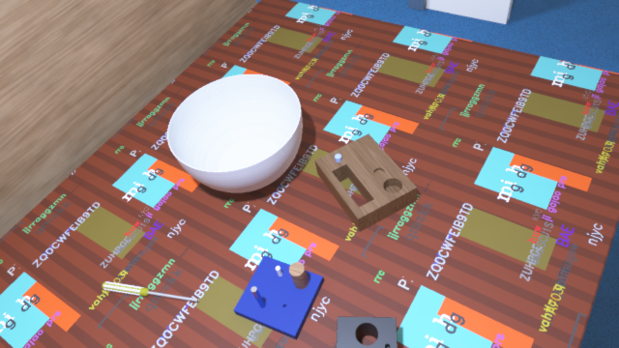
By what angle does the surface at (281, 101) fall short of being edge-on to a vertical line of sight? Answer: ~15 deg.
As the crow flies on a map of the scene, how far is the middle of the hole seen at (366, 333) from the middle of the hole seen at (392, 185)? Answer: ~22 centimeters.
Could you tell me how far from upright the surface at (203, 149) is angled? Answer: ~36 deg.
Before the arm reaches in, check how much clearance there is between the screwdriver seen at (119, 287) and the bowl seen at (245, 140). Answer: ~15 centimeters.
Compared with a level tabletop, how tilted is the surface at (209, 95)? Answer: ~85 deg.
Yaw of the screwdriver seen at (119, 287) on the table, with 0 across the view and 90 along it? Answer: ~13 deg.
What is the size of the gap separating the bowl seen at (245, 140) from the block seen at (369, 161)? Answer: ~3 centimeters.
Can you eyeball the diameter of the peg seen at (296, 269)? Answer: ~2 centimeters.
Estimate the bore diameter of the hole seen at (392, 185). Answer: ~3 centimeters.
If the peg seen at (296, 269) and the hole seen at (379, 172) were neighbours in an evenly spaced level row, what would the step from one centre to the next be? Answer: ~19 centimeters.
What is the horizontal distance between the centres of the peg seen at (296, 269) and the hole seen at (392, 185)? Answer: ~18 centimeters.
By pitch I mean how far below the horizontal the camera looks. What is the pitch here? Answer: ~50 deg.
